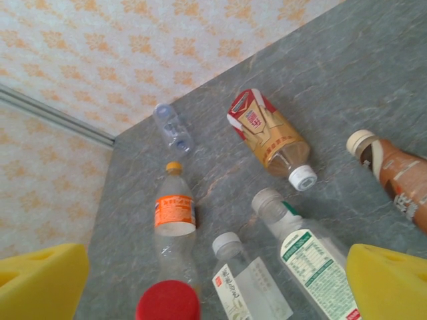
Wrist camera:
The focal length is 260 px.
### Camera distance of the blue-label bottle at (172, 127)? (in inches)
22.0

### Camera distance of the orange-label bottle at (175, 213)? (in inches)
16.9

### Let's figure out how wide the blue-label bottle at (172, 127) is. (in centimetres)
5.3

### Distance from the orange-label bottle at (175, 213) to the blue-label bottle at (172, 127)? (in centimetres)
20.5

